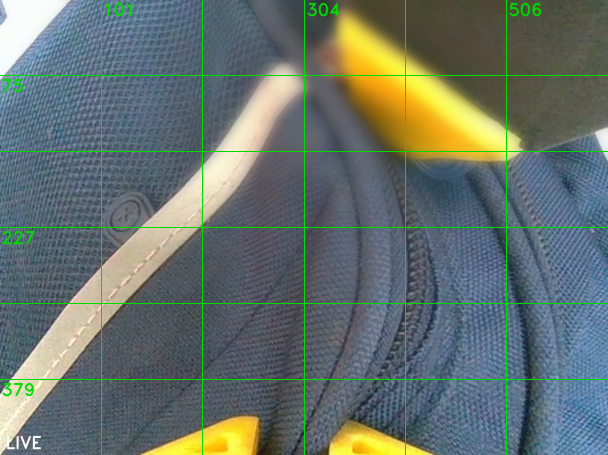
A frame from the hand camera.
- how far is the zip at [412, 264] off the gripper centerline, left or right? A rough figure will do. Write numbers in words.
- right two centimetres
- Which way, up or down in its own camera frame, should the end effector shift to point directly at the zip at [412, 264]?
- up
